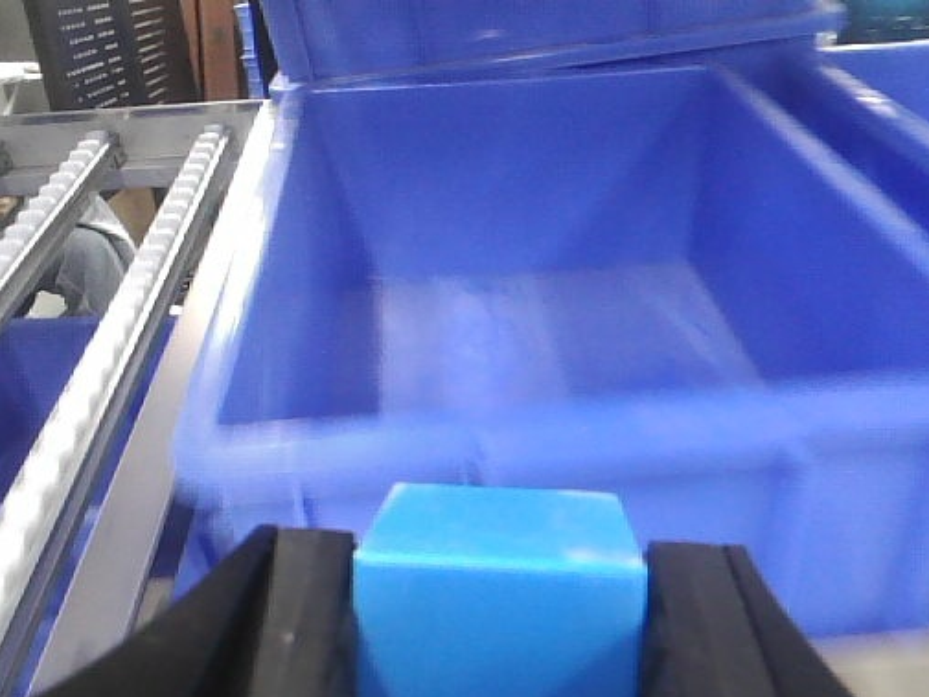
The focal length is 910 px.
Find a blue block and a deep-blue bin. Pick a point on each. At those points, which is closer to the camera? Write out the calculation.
Blue block: at (501, 598), depth ≈ 10.2 cm
Deep-blue bin: at (615, 284), depth ≈ 77.1 cm
Compare the depths: 10.2 < 77.1
Answer: blue block
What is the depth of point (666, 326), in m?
0.71
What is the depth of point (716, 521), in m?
0.37
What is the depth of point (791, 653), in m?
0.09
